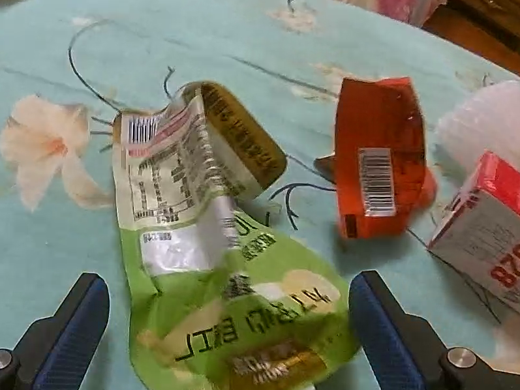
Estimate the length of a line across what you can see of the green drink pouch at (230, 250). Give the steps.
True size: about 6.3 cm
Endpoints: (122, 260), (302, 244)
Size in the image = sqrt((302 - 122)^2 + (260 - 244)^2) = 181 px
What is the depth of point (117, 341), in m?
0.125
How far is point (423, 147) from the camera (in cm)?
16.6
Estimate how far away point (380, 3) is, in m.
0.653
